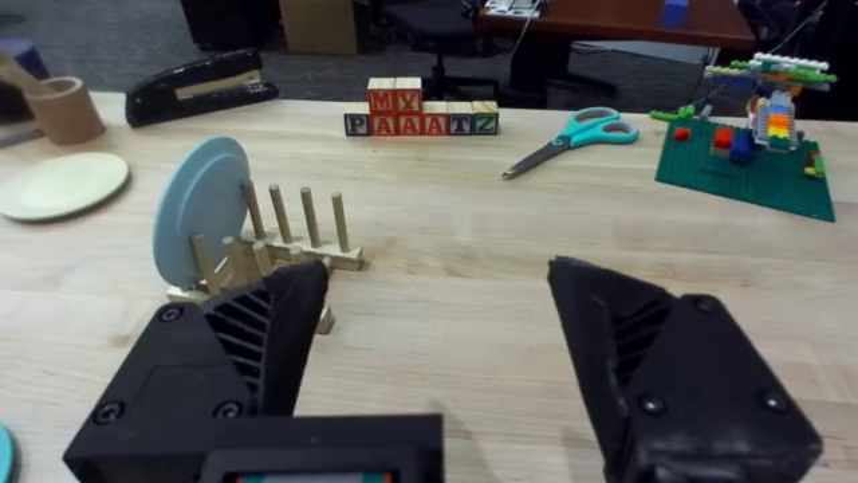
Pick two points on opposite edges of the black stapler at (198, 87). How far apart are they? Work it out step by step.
True span ≈ 6.1 cm
Edges: (193, 62), (204, 113)
Span in the image = √((204 - 193)² + (113 - 62)²) = 52 px
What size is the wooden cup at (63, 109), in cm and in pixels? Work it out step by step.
True span ≈ 7.8 cm
Edges: (48, 79), (80, 143)
Span in the image = √((80 - 48)² + (143 - 79)²) = 72 px
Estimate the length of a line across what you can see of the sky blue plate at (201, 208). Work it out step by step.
True span ≈ 11.0 cm
Edges: (166, 282), (237, 142)
Span in the image = √((237 - 166)² + (282 - 142)²) = 157 px
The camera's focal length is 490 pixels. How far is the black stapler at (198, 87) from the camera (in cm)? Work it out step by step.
Distance from the camera = focal length × true span / span in the image = 490 × 6.1 / 52 = 57.5 cm
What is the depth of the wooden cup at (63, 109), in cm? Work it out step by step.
Distance from the camera = focal length × true span / span in the image = 490 × 7.8 / 72 = 53.1 cm
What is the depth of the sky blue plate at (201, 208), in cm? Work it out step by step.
Distance from the camera = focal length × true span / span in the image = 490 × 11.0 / 157 = 34.3 cm
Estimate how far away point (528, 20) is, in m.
1.231
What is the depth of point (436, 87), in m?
2.410
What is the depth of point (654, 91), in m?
2.488
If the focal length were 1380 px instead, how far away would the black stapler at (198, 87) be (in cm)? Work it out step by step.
Distance from the camera = focal length × true span / span in the image = 1380 × 6.1 / 52 = 161.9 cm
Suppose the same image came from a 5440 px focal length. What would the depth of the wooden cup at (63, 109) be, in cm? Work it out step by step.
Distance from the camera = focal length × true span / span in the image = 5440 × 7.8 / 72 = 589.3 cm
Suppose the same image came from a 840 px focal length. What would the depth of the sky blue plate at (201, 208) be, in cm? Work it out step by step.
Distance from the camera = focal length × true span / span in the image = 840 × 11.0 / 157 = 58.9 cm
